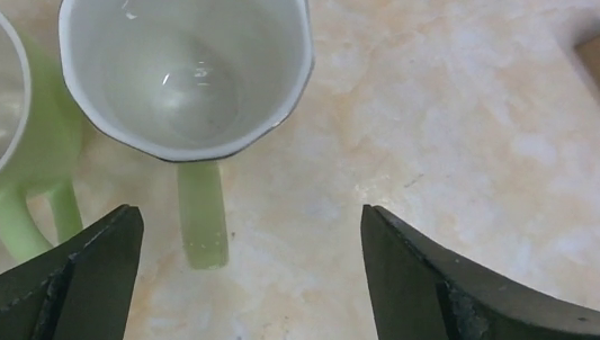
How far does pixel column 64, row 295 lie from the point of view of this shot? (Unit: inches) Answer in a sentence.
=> Seen from the camera, pixel column 64, row 295 lies at a depth of 3 inches.
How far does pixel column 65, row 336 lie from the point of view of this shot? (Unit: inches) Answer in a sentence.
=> Seen from the camera, pixel column 65, row 336 lies at a depth of 3 inches.
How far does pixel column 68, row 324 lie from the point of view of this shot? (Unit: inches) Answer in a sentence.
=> Seen from the camera, pixel column 68, row 324 lies at a depth of 3 inches.
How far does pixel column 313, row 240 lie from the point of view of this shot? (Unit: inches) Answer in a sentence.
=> Seen from the camera, pixel column 313, row 240 lies at a depth of 11 inches.
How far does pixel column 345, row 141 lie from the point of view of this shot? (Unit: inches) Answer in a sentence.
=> Seen from the camera, pixel column 345, row 141 lies at a depth of 11 inches.
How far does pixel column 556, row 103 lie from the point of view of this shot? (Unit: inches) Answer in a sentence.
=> Seen from the camera, pixel column 556, row 103 lies at a depth of 12 inches.
